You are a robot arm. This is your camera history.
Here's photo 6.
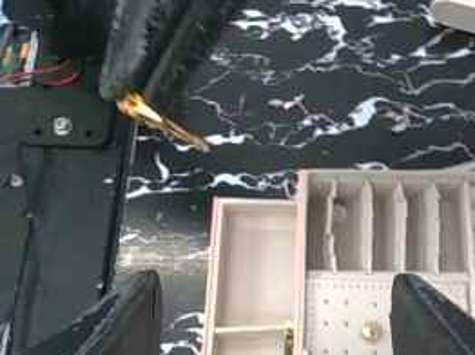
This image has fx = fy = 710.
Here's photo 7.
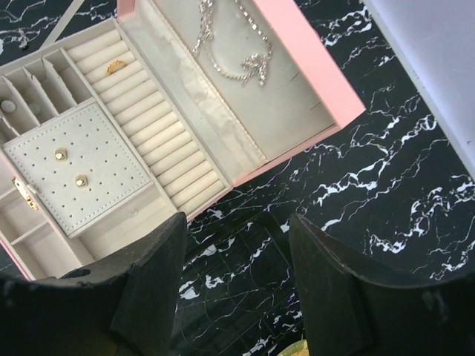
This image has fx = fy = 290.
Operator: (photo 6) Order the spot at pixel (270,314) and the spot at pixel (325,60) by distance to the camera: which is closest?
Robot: the spot at pixel (270,314)
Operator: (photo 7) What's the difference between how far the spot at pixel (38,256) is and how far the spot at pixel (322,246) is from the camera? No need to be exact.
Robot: 23 cm
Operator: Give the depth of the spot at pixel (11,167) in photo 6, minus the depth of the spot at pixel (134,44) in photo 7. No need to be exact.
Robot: 24 cm
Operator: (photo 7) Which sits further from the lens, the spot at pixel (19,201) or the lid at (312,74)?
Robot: the spot at pixel (19,201)
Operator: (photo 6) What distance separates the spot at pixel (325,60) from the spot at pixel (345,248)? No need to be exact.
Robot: 19 cm
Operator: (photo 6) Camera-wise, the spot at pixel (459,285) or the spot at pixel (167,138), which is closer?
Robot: the spot at pixel (459,285)
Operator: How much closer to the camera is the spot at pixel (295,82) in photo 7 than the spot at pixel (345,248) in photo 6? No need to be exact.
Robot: 24 cm
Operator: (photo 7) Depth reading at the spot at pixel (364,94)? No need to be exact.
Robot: 48 cm
